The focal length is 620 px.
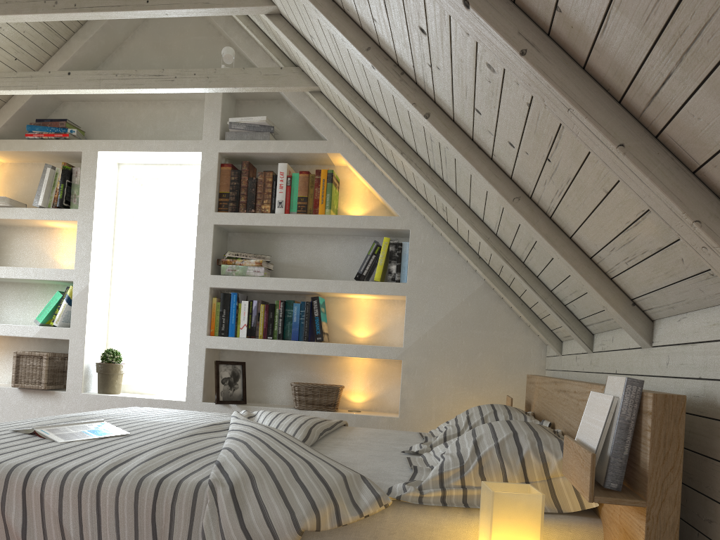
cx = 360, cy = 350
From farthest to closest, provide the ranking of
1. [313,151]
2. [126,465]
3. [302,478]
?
1. [313,151]
2. [126,465]
3. [302,478]

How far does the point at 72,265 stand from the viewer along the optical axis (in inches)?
142

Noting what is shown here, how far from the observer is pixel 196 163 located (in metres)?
3.48

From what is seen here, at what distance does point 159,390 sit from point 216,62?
1.88 meters

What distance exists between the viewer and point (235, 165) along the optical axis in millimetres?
3462

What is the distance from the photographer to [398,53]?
1340 mm

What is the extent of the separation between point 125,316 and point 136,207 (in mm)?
650

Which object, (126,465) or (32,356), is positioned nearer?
(126,465)

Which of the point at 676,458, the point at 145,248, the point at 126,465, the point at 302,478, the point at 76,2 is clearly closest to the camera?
the point at 676,458

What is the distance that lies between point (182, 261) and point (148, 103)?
92cm

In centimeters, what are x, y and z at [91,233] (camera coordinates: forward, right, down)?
(337, -147, -64)

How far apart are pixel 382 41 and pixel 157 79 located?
1759 mm

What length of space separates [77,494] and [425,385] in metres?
1.98

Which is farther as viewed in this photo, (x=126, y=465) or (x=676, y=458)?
(x=126, y=465)

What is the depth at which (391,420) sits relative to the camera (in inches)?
121

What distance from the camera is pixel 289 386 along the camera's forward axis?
3380 mm

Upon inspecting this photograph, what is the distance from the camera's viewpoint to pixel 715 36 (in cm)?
54

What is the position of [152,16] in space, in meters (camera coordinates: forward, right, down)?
(2.15, -0.72, -1.16)

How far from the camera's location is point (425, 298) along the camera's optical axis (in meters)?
3.07

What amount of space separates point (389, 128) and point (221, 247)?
1607 mm

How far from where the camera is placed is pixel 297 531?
1.15 m

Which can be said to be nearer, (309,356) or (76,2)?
(76,2)

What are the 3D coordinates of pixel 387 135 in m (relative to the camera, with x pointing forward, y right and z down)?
(2.02, 0.09, -0.70)
